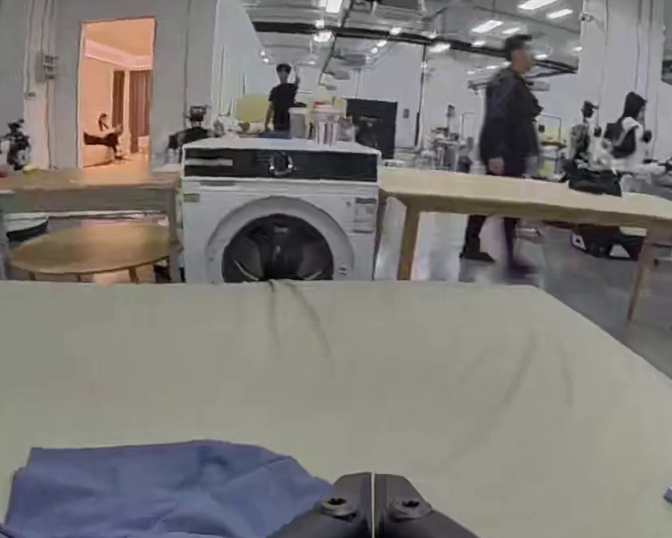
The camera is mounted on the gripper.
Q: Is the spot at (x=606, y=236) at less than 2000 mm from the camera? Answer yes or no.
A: no
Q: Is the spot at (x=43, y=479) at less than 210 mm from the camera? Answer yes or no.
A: no
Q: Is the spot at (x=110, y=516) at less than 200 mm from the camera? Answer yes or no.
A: no
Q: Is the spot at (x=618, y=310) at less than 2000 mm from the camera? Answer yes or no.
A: no
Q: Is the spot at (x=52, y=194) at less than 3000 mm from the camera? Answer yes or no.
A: yes
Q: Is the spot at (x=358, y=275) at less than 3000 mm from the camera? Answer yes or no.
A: yes
